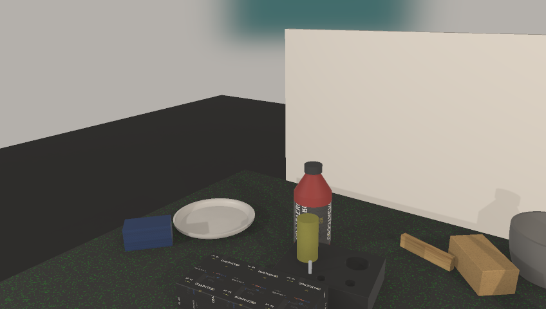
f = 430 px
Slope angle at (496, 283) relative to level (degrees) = 90
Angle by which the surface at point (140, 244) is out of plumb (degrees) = 0
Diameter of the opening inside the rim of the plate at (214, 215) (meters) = 0.152
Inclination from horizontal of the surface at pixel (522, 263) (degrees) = 77
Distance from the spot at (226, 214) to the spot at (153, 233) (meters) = 0.167
